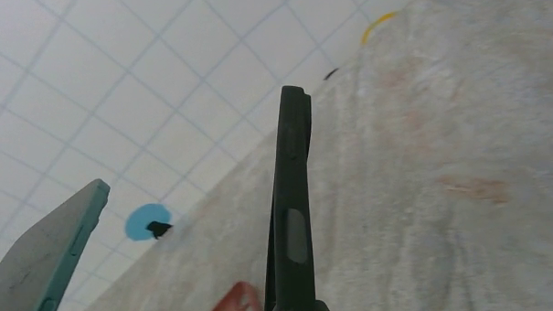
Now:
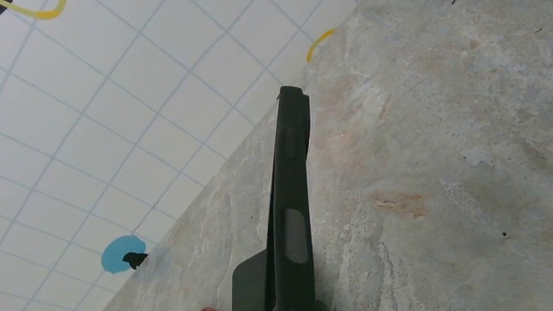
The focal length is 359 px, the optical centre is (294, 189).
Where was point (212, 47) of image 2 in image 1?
[268, 16]
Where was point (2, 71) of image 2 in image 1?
[54, 17]
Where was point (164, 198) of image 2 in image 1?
[196, 170]
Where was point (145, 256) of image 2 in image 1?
[169, 227]
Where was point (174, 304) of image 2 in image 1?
[201, 275]
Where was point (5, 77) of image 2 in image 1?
[57, 23]
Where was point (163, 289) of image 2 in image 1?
[188, 260]
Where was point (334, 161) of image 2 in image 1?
[394, 142]
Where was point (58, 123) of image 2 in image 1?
[102, 77]
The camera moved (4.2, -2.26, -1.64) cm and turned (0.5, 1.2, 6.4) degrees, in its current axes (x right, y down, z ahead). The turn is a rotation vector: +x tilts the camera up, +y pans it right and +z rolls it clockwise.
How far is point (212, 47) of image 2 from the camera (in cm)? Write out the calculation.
Match in image 1: (268, 16)
Lens distortion: small
With the camera's turn undone = (268, 16) rotated by (-0.5, -1.2, -6.4) degrees = (242, 24)
Parallax in x = 242 - 212 = 30 px
Pixels from centre = 242 - 294 = -52 px
Depth = (focal length * move right - pixels from centre * move ahead) / parallax = (359 * 4.2 - (-52) * (-1.64)) / 30 = (1507.8 - 85.28) / 30 = 1422.52 / 30 = 47.4 cm
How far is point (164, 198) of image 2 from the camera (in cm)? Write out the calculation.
Match in image 1: (196, 170)
Lens distortion: small
With the camera's turn undone = (196, 170) rotated by (-0.5, -1.2, -6.4) degrees = (187, 185)
Parallax in x = 187 - 164 = 23 px
Pixels from centre = 187 - 294 = -107 px
Depth = (focal length * move right - pixels from centre * move ahead) / parallax = (359 * 4.2 - (-107) * (-1.64)) / 23 = (1507.8 - 175.48) / 23 = 1332.32 / 23 = 57.9 cm
